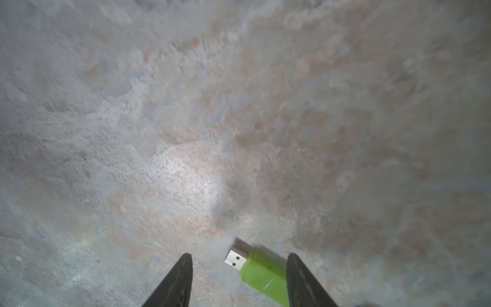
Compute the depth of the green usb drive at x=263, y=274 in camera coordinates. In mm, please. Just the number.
108

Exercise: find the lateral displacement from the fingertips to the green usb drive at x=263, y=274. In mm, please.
right: 15

